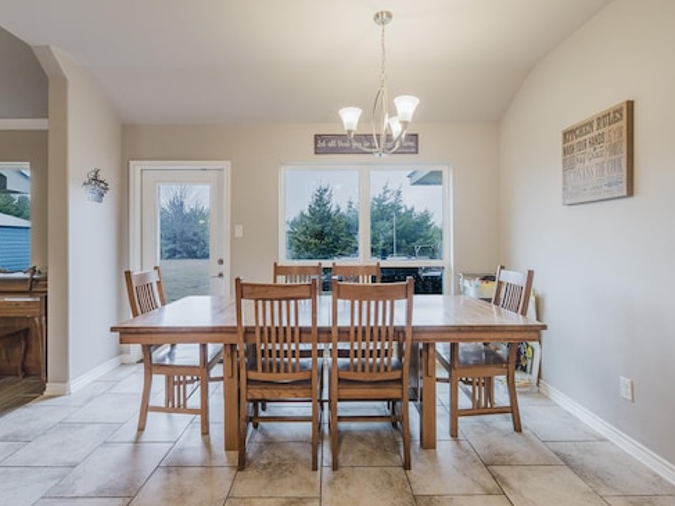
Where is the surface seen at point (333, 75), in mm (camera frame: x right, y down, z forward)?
(-38, -1561, 3408)

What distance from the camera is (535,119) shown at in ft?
10.8

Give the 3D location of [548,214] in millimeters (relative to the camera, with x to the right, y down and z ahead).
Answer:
(1668, -314, 3161)

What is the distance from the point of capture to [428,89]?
11.7ft

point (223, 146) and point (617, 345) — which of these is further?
point (223, 146)

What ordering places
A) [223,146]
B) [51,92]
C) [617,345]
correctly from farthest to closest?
[223,146], [51,92], [617,345]

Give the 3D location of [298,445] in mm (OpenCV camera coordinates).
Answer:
(-230, 1125, 2355)

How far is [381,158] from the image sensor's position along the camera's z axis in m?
3.99

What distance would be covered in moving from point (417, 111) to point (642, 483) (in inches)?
124

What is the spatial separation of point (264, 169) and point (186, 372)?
2.20 meters

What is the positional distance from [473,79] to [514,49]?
0.46 metres

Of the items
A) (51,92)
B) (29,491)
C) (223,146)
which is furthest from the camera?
(223,146)

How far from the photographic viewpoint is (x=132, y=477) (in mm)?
2027

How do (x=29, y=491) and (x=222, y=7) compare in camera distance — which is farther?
(x=222, y=7)

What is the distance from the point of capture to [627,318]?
2.37 meters

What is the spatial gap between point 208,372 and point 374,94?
9.07 ft

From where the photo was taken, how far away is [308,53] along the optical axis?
3083 mm

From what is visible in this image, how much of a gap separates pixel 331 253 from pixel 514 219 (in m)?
1.78

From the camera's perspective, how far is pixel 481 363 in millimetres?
2484

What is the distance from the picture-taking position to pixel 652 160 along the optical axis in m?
2.17

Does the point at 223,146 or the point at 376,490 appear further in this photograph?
the point at 223,146

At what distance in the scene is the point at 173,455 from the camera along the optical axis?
2.24 meters

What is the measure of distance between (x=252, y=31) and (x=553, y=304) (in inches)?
120
